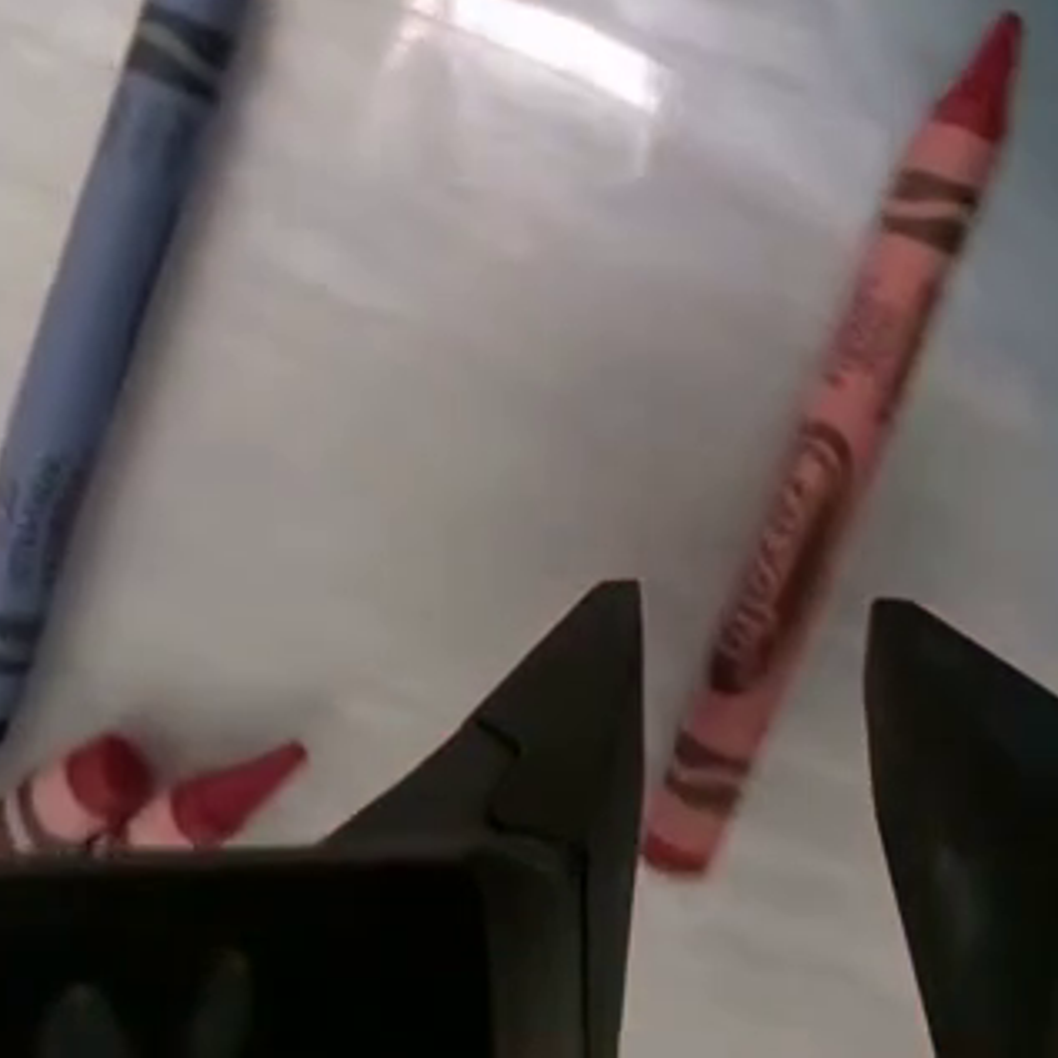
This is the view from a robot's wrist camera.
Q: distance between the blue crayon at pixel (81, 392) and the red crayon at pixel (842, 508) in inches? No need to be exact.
3in
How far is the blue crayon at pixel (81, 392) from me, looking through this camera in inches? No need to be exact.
4in
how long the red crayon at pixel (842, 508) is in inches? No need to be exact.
4in
